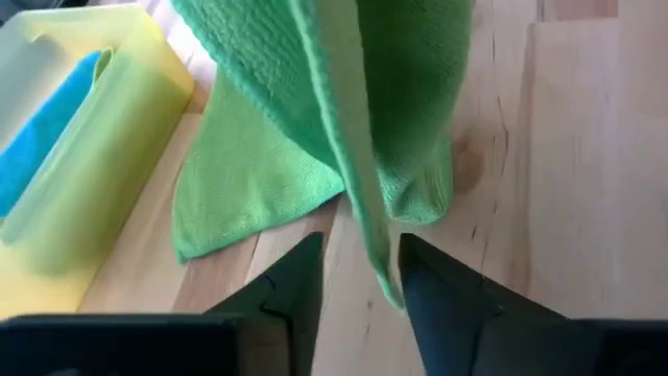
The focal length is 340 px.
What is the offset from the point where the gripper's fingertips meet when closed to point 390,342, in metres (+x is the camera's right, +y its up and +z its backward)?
(0.014, -0.049, -0.041)

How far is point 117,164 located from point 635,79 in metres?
0.30

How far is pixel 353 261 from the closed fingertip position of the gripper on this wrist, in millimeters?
63

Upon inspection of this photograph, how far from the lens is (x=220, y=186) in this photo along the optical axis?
212mm

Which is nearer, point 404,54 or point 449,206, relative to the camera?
point 404,54

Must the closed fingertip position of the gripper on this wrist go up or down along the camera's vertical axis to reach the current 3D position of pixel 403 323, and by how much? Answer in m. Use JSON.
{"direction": "down", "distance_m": 0.041}

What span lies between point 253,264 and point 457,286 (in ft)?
0.46

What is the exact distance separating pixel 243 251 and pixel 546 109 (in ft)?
0.58

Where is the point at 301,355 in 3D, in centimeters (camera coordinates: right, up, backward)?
(-0.7, -3.4, -6.9)

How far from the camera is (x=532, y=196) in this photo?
6.09 inches

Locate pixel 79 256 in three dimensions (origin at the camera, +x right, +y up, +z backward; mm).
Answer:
(-163, -41, -212)

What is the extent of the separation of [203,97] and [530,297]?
246mm

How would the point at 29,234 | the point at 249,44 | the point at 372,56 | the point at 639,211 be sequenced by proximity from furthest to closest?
1. the point at 29,234
2. the point at 639,211
3. the point at 372,56
4. the point at 249,44

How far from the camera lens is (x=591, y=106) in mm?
161

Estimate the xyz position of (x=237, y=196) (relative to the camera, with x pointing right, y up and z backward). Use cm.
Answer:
(-6.0, -0.4, -20.5)

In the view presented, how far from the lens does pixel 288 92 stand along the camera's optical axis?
3.11 inches

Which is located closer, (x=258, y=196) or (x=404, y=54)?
(x=404, y=54)

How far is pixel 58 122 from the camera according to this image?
9.38 inches

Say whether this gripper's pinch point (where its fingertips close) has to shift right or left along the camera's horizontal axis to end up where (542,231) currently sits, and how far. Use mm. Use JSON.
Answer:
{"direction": "right", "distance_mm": 81}

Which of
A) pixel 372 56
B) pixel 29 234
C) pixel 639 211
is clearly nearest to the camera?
pixel 372 56

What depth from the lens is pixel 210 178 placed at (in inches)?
8.55

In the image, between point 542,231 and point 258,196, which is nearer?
point 542,231

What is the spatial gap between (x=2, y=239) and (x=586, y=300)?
287mm

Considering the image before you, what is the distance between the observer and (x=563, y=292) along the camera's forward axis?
137 millimetres

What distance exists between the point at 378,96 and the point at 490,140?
0.10 meters

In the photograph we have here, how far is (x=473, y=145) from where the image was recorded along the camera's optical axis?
17.3 centimetres

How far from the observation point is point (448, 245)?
0.16m
